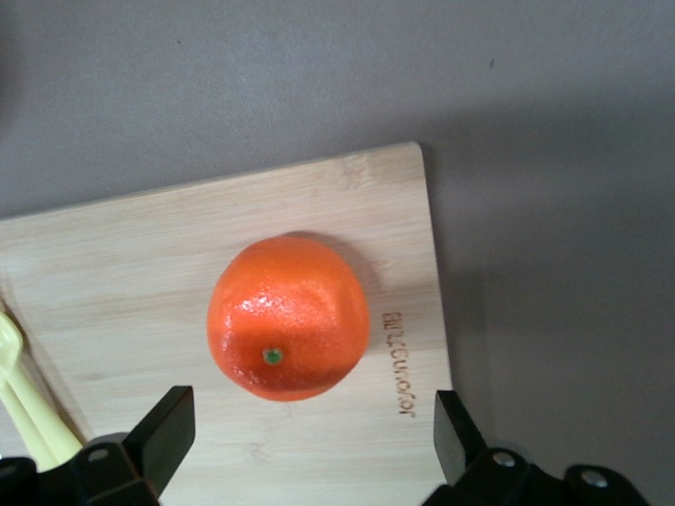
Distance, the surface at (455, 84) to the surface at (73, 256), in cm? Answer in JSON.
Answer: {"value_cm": 23}
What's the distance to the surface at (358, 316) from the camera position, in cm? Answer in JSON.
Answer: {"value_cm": 18}
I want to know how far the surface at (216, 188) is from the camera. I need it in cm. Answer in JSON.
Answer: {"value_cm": 21}
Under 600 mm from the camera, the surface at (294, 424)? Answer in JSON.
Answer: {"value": true}
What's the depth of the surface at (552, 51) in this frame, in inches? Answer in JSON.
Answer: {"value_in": 7}
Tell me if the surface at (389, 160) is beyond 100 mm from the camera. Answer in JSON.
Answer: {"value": true}
